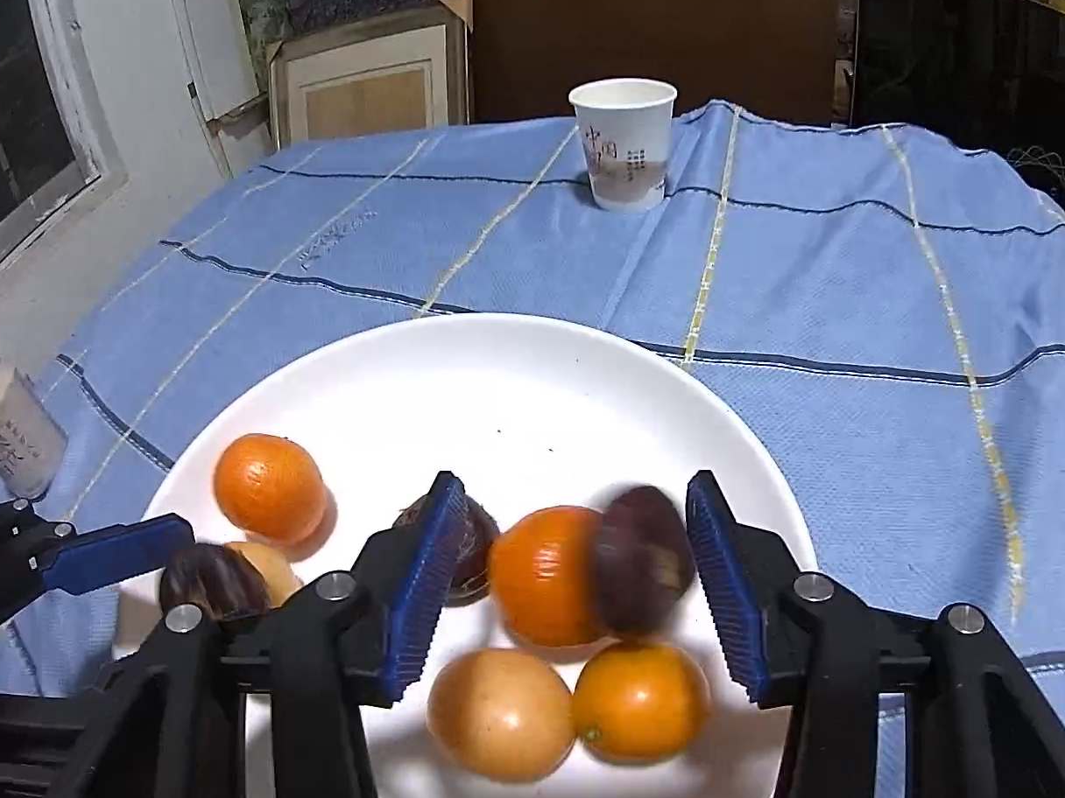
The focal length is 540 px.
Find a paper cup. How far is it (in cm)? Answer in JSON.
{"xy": [625, 116], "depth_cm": 32.0}
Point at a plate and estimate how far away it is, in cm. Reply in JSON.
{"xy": [542, 413], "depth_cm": 22.8}
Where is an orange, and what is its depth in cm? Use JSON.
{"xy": [538, 563], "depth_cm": 14.5}
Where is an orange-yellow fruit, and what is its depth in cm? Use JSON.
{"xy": [270, 487], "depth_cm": 16.7}
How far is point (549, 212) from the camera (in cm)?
38.7
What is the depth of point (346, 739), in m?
0.047
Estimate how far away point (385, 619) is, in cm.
7.2
